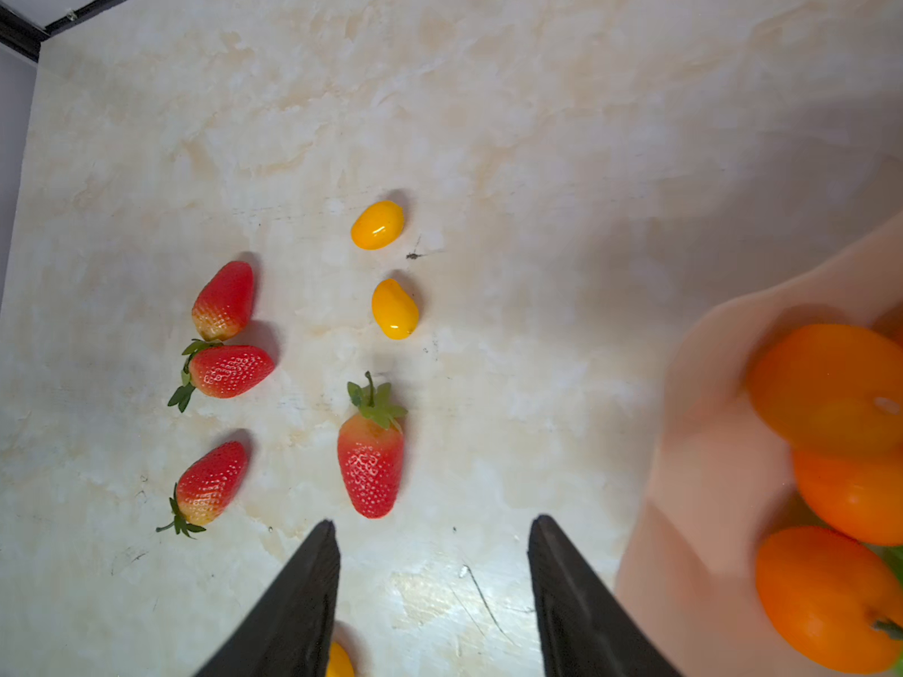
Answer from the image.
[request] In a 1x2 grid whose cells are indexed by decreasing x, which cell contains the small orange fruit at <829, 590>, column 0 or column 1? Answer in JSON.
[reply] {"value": "column 0"}
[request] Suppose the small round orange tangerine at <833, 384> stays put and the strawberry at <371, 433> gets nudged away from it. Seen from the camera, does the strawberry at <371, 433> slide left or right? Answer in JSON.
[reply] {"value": "left"}
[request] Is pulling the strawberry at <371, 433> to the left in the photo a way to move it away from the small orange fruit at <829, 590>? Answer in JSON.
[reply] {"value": "yes"}
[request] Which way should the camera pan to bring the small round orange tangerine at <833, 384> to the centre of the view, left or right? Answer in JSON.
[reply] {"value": "right"}
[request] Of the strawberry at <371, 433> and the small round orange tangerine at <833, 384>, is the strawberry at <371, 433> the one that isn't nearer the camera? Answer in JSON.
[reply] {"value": "yes"}
